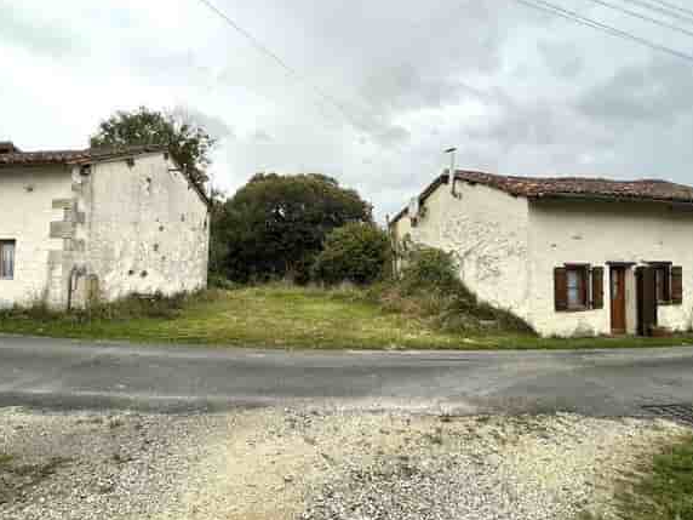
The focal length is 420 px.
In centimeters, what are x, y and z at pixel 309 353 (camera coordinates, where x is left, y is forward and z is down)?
(80, 888, 196)

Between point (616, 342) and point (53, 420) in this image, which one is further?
point (616, 342)

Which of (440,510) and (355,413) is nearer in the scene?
(440,510)

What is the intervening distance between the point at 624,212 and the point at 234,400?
1394 cm

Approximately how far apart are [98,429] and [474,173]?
14.7 m

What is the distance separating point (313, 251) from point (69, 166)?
83.3 feet

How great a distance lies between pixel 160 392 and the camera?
5.71 metres

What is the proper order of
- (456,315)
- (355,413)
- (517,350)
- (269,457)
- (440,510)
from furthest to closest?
(456,315) → (517,350) → (355,413) → (269,457) → (440,510)

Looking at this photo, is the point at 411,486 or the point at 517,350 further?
the point at 517,350

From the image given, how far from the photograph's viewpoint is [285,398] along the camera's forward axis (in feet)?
18.6

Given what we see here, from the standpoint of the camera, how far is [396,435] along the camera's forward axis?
4.54 m

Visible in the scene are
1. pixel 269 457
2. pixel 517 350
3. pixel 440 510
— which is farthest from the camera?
pixel 517 350

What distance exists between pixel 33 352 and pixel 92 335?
6.80 ft

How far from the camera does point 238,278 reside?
3636 cm

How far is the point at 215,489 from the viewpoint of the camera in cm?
325

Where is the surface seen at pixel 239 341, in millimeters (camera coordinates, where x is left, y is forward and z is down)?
(2536, 9798, 1906)

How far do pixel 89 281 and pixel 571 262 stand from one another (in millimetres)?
14564

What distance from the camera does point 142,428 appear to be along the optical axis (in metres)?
4.38

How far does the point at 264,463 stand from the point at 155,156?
48.6ft

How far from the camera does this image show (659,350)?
1090cm

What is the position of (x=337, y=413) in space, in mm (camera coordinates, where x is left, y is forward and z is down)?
(123, 5120, 1852)

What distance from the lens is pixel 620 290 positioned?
47.1ft

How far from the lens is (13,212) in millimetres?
11884
